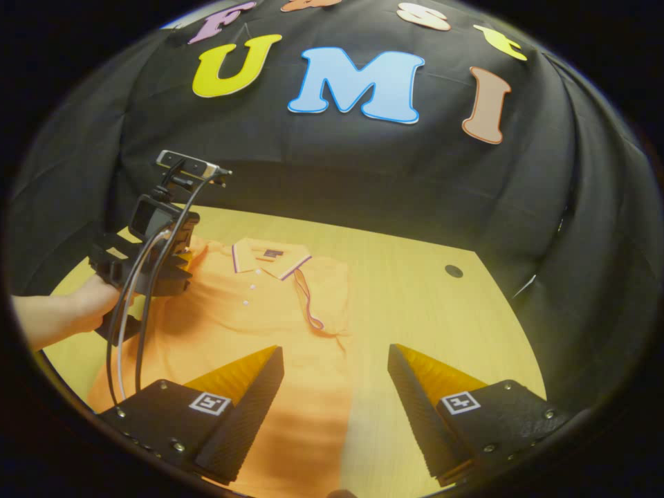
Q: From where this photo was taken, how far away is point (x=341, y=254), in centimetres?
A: roughly 50.3 cm
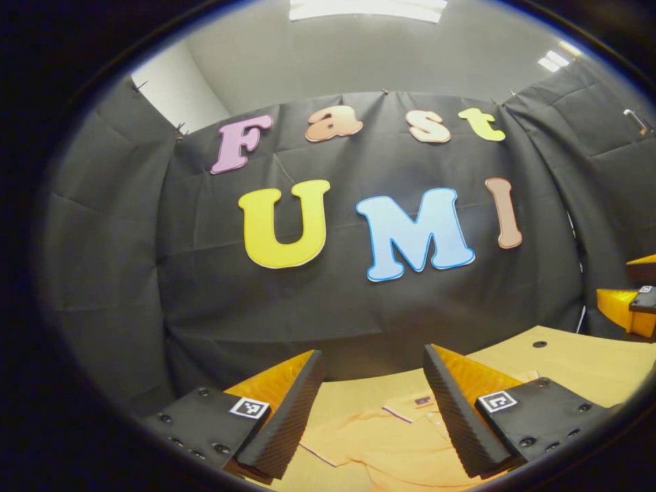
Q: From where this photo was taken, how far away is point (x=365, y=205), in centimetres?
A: roughly 69.3 cm
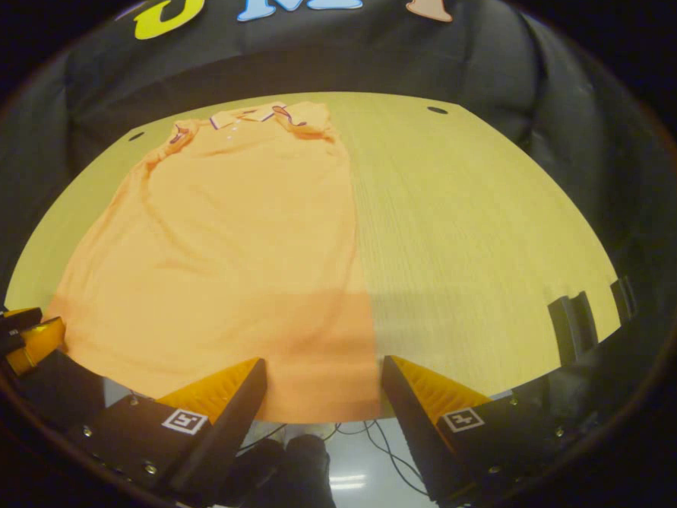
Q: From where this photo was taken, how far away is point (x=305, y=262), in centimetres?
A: roughly 19.2 cm
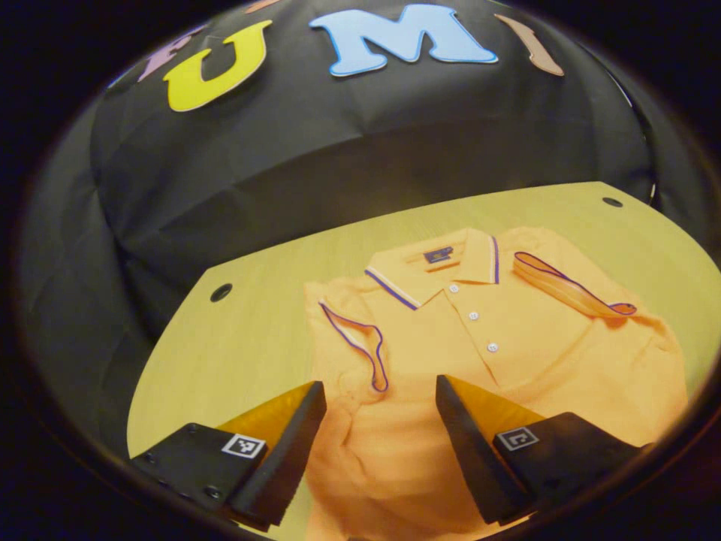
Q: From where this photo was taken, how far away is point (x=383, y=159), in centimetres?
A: roughly 43.4 cm
